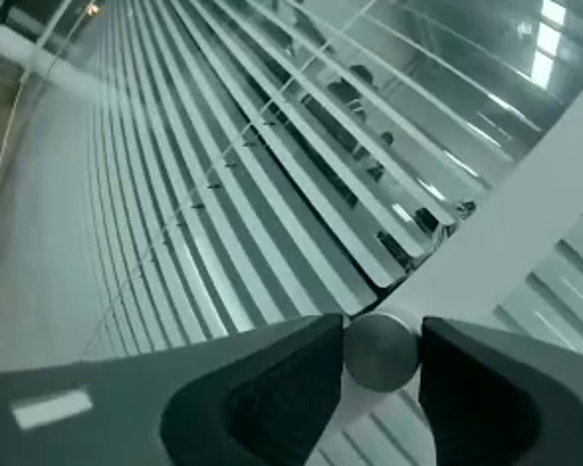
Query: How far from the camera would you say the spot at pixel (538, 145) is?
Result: 91 mm.
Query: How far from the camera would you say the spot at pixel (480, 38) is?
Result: 132 mm.
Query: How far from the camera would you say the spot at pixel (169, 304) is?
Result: 257 mm.
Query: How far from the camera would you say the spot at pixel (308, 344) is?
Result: 94 mm.
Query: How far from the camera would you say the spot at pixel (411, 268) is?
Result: 147 mm.
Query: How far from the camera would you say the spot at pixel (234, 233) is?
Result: 225 mm.
